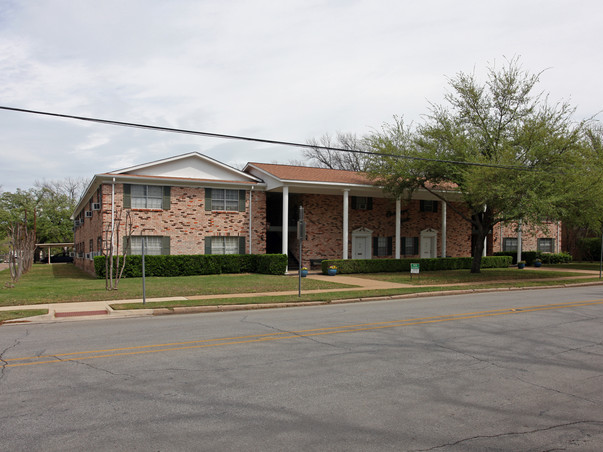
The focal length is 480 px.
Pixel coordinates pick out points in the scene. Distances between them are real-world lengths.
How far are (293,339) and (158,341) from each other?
7.93 ft

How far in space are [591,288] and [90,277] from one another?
24042mm

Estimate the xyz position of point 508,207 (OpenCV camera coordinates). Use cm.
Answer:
(950, -85, 2206)

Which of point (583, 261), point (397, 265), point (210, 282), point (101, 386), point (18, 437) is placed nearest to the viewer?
point (18, 437)

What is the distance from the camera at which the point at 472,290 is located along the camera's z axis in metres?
18.9

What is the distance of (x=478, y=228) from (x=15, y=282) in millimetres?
23482

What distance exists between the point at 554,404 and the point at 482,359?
1.95 m

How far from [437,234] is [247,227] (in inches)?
561

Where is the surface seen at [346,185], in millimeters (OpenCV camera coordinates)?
(2596, -2331, 27838)

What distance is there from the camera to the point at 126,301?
14710mm

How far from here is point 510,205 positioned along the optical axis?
863 inches

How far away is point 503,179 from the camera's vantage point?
2173 centimetres

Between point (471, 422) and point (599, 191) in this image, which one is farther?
point (599, 191)

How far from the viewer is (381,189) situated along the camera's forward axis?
29.6 metres

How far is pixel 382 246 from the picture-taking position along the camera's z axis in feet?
106

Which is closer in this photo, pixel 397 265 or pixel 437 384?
pixel 437 384

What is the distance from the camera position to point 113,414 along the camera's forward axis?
489 cm

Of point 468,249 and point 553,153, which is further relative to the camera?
point 468,249

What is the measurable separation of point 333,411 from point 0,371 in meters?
4.66

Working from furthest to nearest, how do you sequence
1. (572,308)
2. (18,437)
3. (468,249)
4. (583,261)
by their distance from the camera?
(583,261), (468,249), (572,308), (18,437)

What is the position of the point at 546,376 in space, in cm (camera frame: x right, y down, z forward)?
(324, 199, 635)

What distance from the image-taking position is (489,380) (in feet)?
20.1

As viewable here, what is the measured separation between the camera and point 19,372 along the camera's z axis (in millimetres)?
6509
